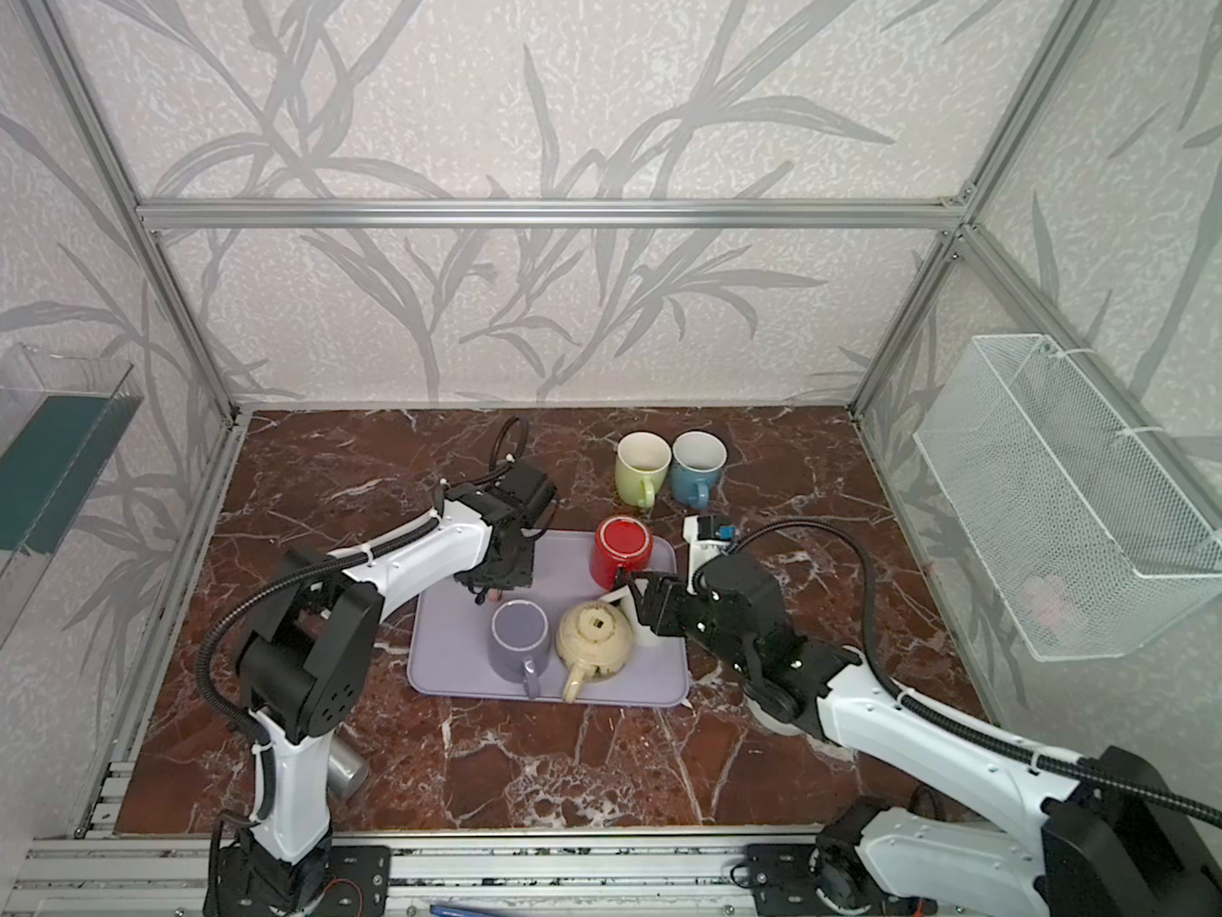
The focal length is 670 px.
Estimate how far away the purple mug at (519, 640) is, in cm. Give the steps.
Real span ≈ 10.5 cm
Endpoints: (519, 598), (519, 681)
Span in the image = 681 - 598 = 83 px
Depth = focal length × real span / span in the image = 670 × 10.5 / 83 = 84.8 cm
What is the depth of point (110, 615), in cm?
94.0
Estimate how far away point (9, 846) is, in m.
0.75
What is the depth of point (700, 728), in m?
0.87
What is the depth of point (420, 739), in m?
0.86
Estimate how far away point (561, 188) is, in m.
0.96
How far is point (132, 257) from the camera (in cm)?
98.6
